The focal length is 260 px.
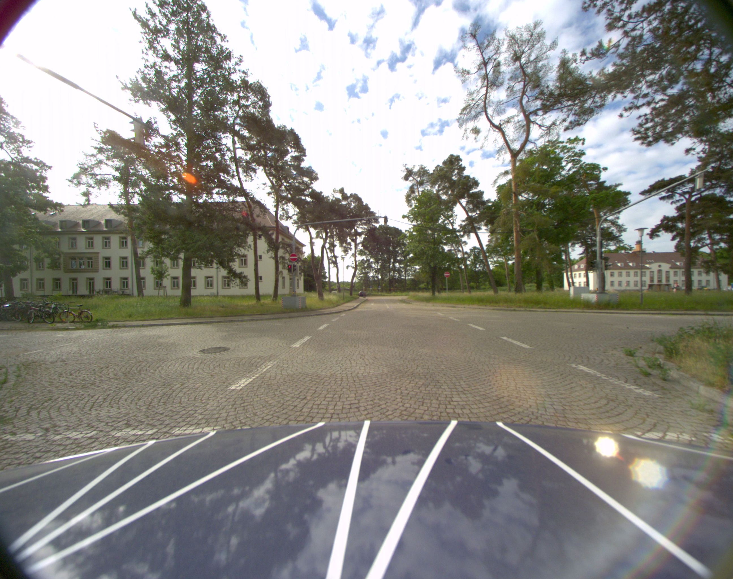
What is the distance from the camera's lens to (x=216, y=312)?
57.3 ft

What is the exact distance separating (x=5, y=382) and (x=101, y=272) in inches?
2135

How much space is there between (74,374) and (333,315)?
42.1ft

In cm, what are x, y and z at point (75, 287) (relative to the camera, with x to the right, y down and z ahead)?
(-5091, -83, 4483)

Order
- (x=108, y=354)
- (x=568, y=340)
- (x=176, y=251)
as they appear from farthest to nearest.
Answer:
(x=176, y=251), (x=568, y=340), (x=108, y=354)

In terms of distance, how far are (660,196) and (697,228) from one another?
19.8 feet

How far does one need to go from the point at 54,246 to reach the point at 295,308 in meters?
47.6

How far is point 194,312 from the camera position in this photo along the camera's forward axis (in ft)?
54.7

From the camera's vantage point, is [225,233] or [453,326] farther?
[225,233]

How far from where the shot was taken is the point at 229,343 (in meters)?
8.23

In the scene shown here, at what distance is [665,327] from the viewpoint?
10.2 m

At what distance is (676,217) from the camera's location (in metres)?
25.4

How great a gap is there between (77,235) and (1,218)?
39.4 meters

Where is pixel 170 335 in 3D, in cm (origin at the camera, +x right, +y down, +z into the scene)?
(-757, 166, 989)

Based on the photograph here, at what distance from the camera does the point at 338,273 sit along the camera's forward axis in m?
54.7

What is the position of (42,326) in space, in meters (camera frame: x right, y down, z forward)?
(-16.56, 1.71, 13.10)

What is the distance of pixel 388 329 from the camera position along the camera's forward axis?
10.4 m

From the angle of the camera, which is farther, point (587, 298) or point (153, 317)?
point (587, 298)

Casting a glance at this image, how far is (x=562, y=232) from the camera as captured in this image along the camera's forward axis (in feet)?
92.3

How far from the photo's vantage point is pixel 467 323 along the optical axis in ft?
39.0

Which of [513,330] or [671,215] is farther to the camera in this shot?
[671,215]

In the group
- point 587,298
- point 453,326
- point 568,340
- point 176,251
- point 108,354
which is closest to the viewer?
point 108,354

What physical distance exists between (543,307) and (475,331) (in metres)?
13.3
